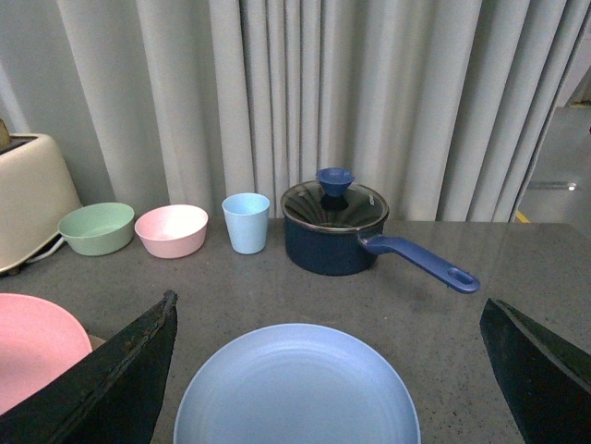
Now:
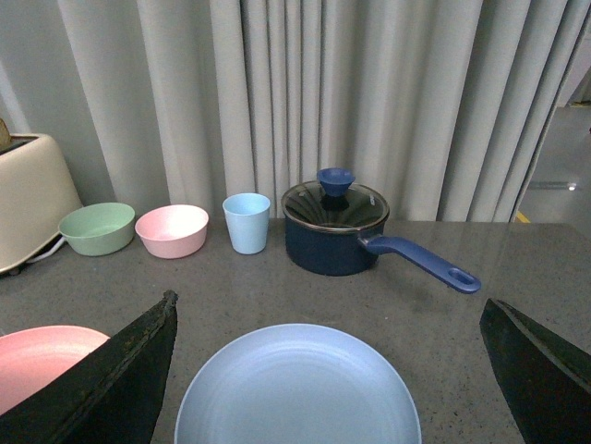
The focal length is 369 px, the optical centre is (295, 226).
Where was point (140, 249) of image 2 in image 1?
[140, 249]
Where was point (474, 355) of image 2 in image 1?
[473, 355]
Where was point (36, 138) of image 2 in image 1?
[35, 138]
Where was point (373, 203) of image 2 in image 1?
[373, 203]
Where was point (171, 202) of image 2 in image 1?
[170, 201]
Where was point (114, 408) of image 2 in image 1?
on the gripper
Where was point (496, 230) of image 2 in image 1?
[495, 230]
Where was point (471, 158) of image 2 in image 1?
[470, 158]
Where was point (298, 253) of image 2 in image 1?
[298, 253]
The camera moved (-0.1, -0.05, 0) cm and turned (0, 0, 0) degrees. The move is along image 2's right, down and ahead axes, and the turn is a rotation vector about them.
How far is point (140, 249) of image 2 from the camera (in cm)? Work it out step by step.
In image 1: (140, 249)
Lens distortion: small
With the camera's turn undone = (140, 249) rotated by (0, 0, 0) degrees = (140, 249)
Parallax in x = 140 - 140 = 0 px, too small to triangulate
Depth ~ 62.1 cm
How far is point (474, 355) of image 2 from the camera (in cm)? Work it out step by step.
In image 1: (473, 355)
Lens distortion: small
With the camera's turn undone = (473, 355) rotated by (0, 0, 0) degrees = (473, 355)
Parallax in x = 473 - 474 = -1 px, too small to triangulate
Depth ~ 43.2 cm
